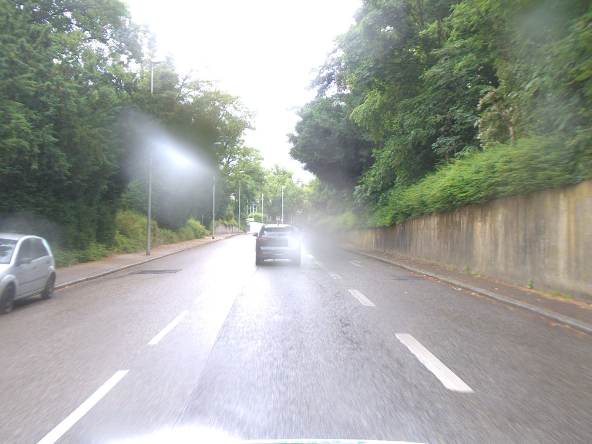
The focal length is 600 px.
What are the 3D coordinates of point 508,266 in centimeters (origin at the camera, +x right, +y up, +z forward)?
(563, -112, 1592)

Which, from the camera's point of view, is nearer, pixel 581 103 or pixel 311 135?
pixel 581 103

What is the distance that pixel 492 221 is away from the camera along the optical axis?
56.7ft

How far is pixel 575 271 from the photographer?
12268 millimetres

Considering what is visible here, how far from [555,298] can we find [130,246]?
26002mm

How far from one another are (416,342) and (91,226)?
20.7 meters

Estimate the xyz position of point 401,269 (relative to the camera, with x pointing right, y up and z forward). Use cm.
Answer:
(401, -174, 2281)

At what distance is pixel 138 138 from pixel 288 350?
2327 centimetres

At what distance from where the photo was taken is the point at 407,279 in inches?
717

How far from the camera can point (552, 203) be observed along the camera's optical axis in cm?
1336

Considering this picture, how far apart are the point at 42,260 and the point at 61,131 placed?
8542mm

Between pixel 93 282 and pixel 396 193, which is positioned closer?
pixel 93 282

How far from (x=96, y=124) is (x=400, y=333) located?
18.4 metres

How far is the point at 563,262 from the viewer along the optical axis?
12738 millimetres

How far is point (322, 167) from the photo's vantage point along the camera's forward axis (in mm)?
42069

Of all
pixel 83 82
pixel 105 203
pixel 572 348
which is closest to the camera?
pixel 572 348

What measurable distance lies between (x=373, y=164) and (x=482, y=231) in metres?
23.8

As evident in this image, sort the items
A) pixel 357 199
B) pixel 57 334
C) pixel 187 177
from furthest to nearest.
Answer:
pixel 187 177 → pixel 357 199 → pixel 57 334

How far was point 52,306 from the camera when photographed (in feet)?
43.2

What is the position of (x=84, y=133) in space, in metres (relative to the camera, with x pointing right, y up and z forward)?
(-7.65, 3.07, 21.53)

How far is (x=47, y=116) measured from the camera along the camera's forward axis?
18456 mm

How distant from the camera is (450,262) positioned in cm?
2121
